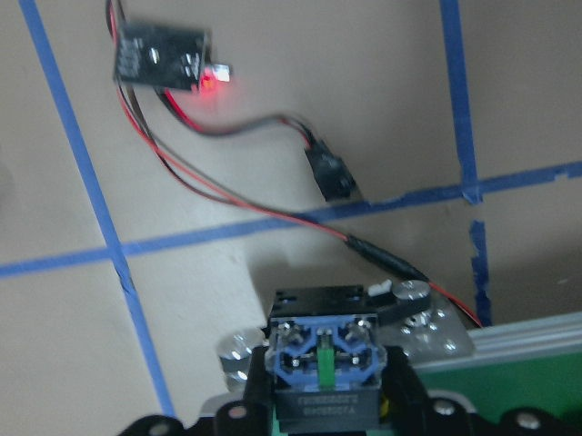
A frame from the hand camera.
(1) Please report the distance between the lens and the surface at (561, 324). Use meters. No need to be exact.
Solution: Estimated at 0.20 m.
(2) quick q: the surface at (75, 66) farther from cam than the surface at (151, 336)? (yes/no)
Solution: no
(3) At what distance from the camera does the surface at (211, 387) appear in meters? No need to be exact.
Solution: Approximately 0.31 m.
(4) Could you tell me how far apart the surface at (212, 281) and the surface at (211, 387) really are in meters? No need to be exact.
Solution: Estimated: 0.09 m.
(5) Estimate the distance from the camera to the surface at (212, 281). Use meters. No need to be exact.
Solution: It's about 0.29 m away.
